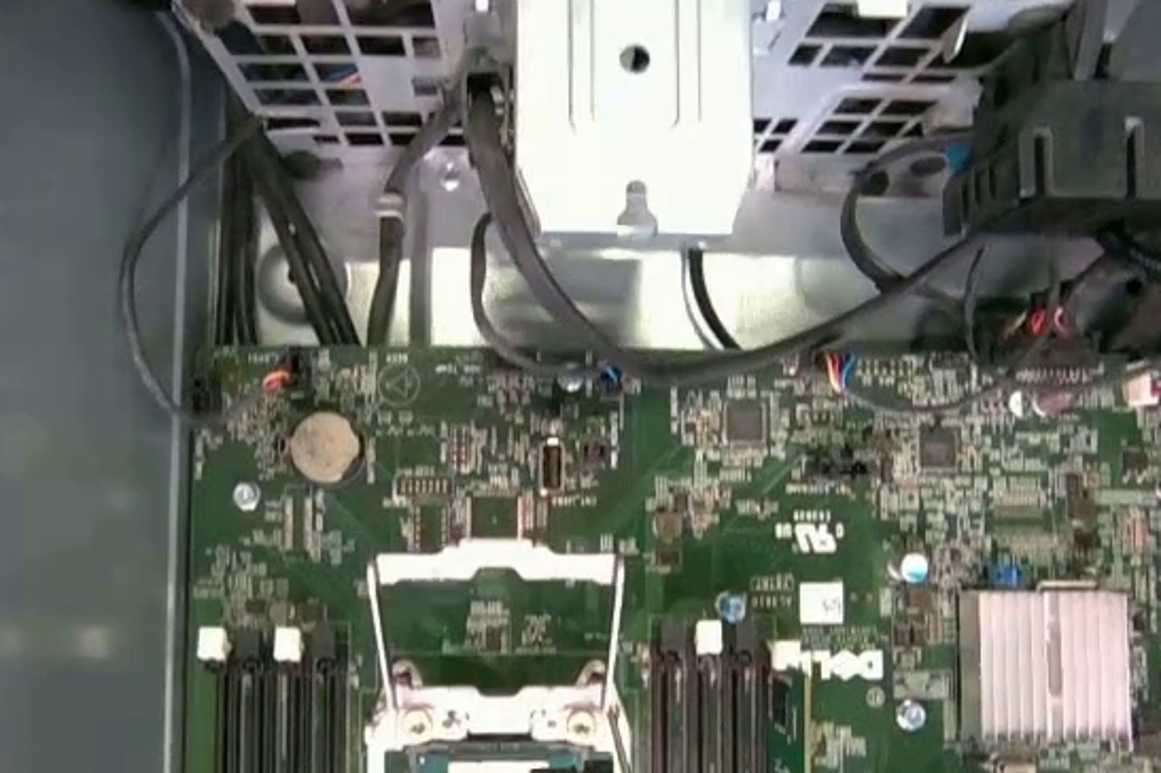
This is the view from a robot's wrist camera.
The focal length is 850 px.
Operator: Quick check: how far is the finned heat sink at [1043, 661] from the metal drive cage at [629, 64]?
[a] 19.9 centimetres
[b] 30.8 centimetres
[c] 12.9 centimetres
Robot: a
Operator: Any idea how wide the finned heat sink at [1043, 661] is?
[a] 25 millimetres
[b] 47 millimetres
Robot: b
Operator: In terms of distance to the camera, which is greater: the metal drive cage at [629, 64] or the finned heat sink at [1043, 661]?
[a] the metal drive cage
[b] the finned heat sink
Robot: b
